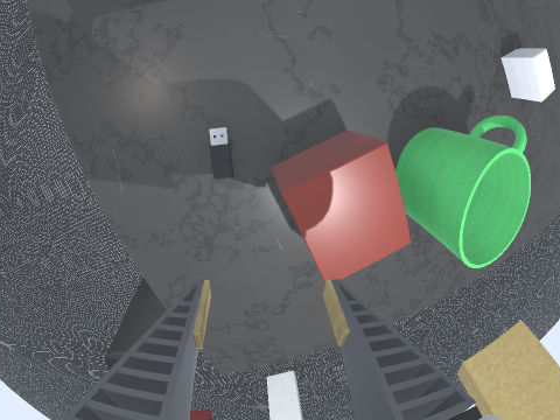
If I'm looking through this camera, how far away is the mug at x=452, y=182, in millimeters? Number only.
140
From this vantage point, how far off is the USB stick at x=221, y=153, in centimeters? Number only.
17.4
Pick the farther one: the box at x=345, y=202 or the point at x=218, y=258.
point at x=218, y=258
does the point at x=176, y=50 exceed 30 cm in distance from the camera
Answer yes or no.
No.
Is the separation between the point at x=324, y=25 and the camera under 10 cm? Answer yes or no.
No.
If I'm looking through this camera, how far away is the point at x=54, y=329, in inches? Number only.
40.3
